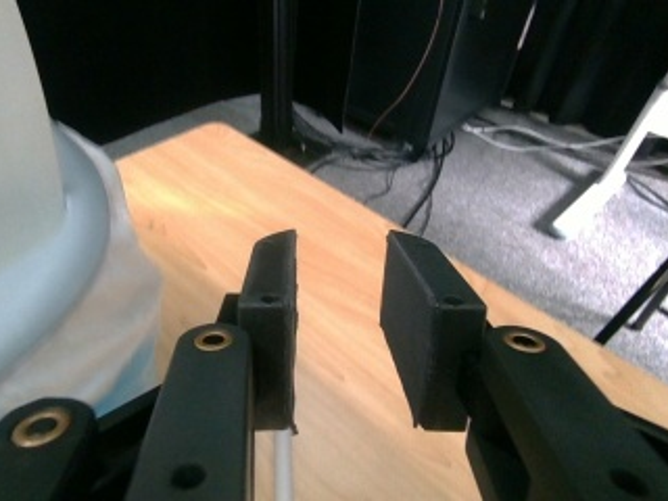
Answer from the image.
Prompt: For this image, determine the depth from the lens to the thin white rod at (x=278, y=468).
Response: about 31.1 centimeters

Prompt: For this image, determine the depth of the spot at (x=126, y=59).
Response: about 124.0 centimeters

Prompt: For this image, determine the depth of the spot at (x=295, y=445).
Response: about 32.8 centimeters

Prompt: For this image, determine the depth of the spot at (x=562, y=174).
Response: about 174.8 centimeters

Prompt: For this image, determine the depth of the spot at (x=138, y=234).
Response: about 46.9 centimeters

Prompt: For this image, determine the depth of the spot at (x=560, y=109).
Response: about 192.0 centimeters

